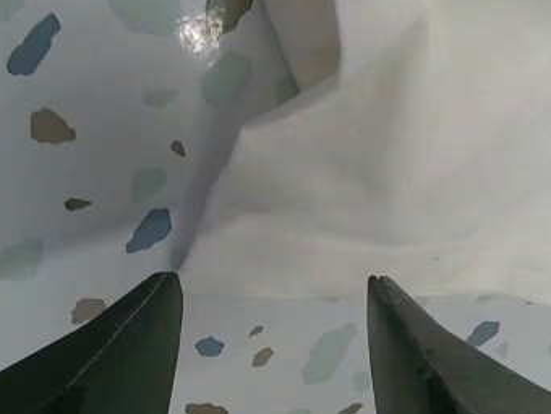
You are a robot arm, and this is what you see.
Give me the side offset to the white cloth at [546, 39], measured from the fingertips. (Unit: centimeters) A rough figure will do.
Right: 8 centimetres.
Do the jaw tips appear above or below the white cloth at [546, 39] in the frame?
Below.
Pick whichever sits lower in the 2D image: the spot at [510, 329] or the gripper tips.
The spot at [510, 329].
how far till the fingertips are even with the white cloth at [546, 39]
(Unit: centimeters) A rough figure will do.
7 centimetres.
